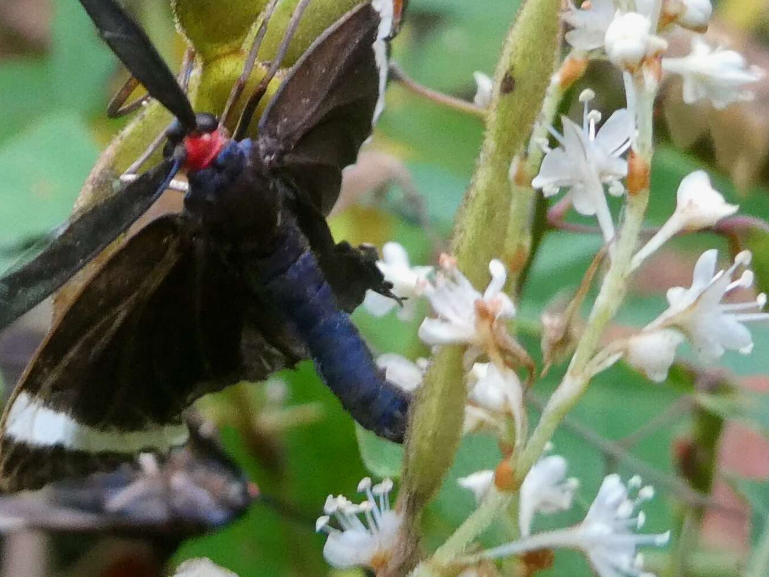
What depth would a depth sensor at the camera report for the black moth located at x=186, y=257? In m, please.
0.141 m from the camera.
